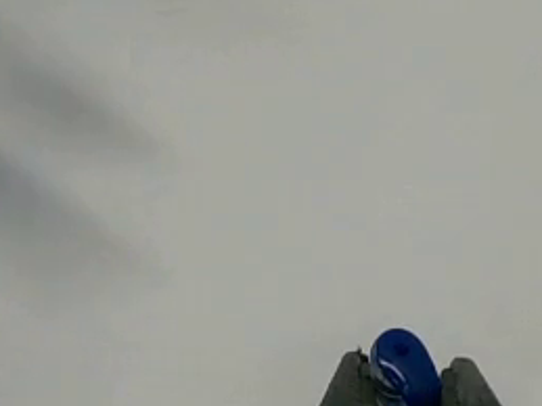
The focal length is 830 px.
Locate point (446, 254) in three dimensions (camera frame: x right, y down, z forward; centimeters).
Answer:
(10.1, 2.9, 46.7)

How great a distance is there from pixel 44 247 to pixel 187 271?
0.411 ft

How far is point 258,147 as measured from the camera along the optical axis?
0.567 m

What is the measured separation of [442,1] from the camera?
0.545m

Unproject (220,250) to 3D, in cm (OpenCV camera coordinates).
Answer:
(-3.0, 3.1, 54.6)

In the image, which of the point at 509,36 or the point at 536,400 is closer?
the point at 536,400

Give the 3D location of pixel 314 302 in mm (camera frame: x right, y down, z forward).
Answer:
(27, 60, 496)

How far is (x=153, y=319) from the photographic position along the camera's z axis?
1.797 ft

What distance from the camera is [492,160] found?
0.478 m

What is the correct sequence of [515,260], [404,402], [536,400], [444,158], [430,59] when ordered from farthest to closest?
[430,59] > [444,158] > [515,260] > [536,400] > [404,402]

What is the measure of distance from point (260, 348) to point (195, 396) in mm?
49

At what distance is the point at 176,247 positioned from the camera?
564 mm

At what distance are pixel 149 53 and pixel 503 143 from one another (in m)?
0.296

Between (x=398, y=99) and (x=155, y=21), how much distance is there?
22.9cm

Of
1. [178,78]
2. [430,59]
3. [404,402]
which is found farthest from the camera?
[178,78]

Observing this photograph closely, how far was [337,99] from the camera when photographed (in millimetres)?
553

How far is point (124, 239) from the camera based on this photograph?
0.589 metres

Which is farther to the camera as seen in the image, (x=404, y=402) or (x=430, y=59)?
(x=430, y=59)

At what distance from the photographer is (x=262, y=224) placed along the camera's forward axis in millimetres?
538

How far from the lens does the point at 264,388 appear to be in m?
0.488

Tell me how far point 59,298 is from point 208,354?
133 mm

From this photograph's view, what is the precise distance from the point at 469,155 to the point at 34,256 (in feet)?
1.053

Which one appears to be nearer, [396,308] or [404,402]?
[404,402]
